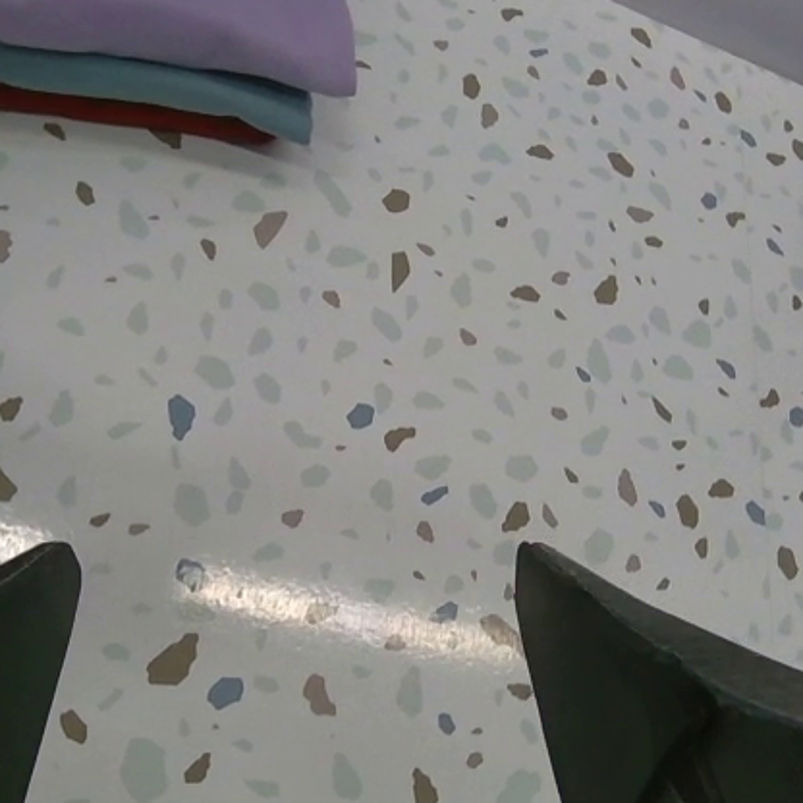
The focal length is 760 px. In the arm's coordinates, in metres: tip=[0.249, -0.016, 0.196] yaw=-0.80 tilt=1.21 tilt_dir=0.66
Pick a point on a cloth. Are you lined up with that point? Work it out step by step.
Cloth: at (265, 22)
Going straight down, the gripper lands at: (183, 638)
Gap right in the image ≈ 0.009 m
Gap up in the image ≈ 0.269 m
Image right, in the arm's axes = (cos(yaw), sin(yaw)) = (cos(-0.80), sin(-0.80)) = (0.697, -0.717)
Image up, in the arm's axes = (-sin(yaw), cos(yaw)) = (0.717, 0.697)
Move = gap right × image right + gap up × image up = 0.009 × (0.697, -0.717) + 0.269 × (0.717, 0.697) = (0.199, 0.181) m
Goal = tip + move = (0.249, -0.016) + (0.199, 0.181) = (0.448, 0.165) m
Distance to move = √(0.199² + 0.181²) = 0.269 m
Lined up (within 0.02 m)? 0.269 ≥ 0.02, so no
